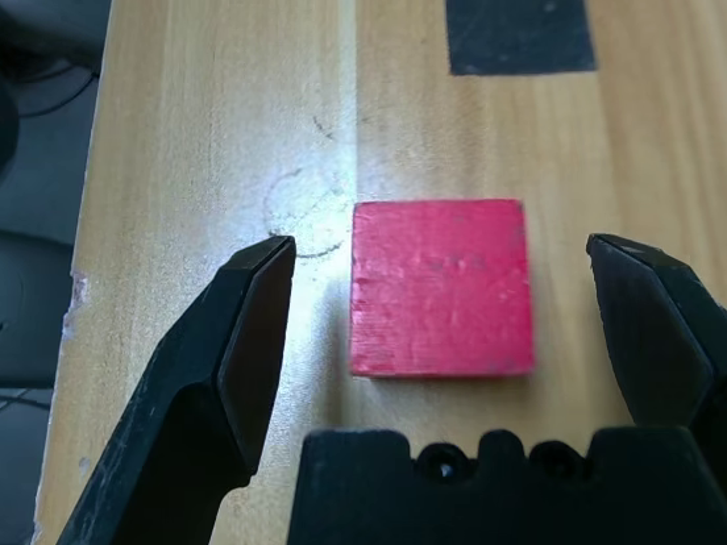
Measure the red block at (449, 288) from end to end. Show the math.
Real size ≈ 3.9 cm
Edge pixels: (352, 288), (528, 288)
Size in the image = 528 - 352 = 176 px
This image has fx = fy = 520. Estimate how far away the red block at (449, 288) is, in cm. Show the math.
Depth = focal length · real size / size in the image = 520 · 3.9 / 176 = 11.5 cm
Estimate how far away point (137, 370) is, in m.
0.15
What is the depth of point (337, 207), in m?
0.17
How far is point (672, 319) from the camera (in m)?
0.09
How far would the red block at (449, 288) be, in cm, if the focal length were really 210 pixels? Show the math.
Depth = focal length · real size / size in the image = 210 · 3.9 / 176 = 4.7 cm
